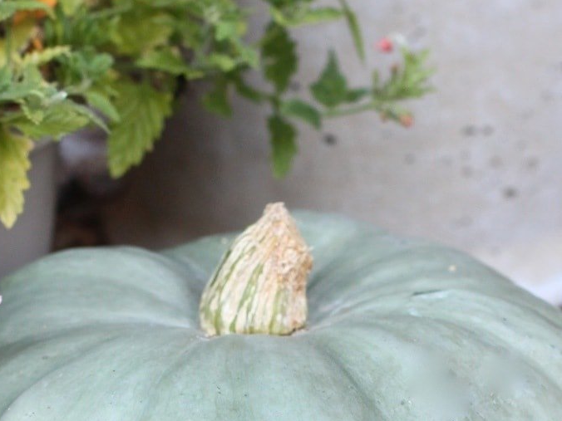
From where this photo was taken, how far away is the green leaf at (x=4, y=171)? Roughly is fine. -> 0.81 m.
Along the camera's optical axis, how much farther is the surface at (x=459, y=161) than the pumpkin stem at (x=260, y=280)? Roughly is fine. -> 0.33 m.
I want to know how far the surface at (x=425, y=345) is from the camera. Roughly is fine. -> 0.75 m.
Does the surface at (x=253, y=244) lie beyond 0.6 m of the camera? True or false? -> True.
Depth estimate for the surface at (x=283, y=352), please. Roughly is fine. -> 0.74 m.
